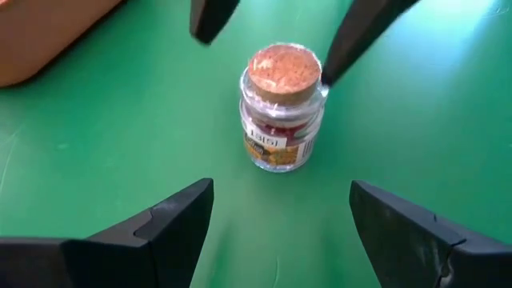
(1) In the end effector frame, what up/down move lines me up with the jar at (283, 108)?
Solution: Up: 3.5 centimeters
